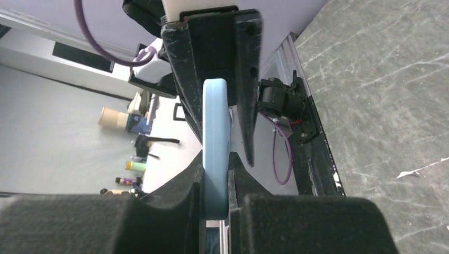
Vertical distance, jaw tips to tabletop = 35.8cm.
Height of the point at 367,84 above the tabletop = 0.0cm.
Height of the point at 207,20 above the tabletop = 38.1cm.
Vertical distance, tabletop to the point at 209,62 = 36.7cm.
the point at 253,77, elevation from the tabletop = 33.1cm.
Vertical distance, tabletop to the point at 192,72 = 37.8cm.
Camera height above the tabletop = 41.8cm.
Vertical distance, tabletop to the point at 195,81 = 37.3cm.
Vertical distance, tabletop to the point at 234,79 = 34.2cm.
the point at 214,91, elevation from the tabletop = 38.5cm.
